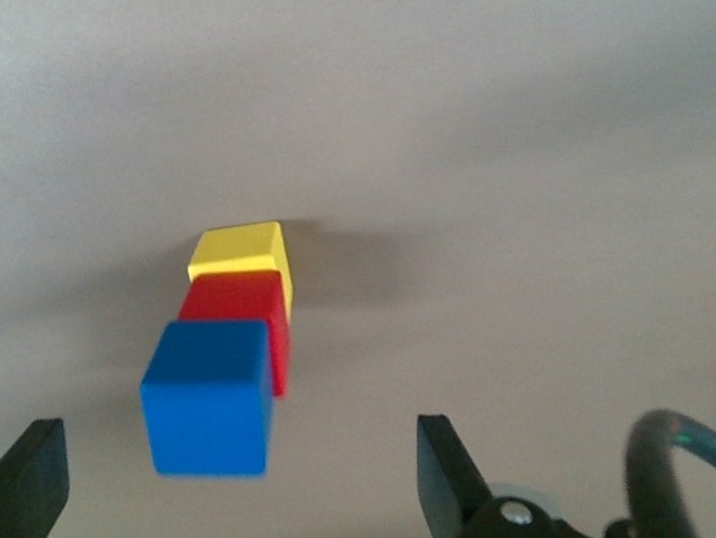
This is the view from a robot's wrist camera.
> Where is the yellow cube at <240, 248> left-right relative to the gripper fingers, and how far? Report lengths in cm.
1.0 centimeters to the left
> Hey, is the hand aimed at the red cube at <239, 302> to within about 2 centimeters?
yep
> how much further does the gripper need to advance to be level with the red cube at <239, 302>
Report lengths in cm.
13.7 centimeters
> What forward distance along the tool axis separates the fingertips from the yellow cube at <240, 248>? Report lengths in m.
0.183 meters
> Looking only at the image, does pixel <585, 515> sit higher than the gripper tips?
nope
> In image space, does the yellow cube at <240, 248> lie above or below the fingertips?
above
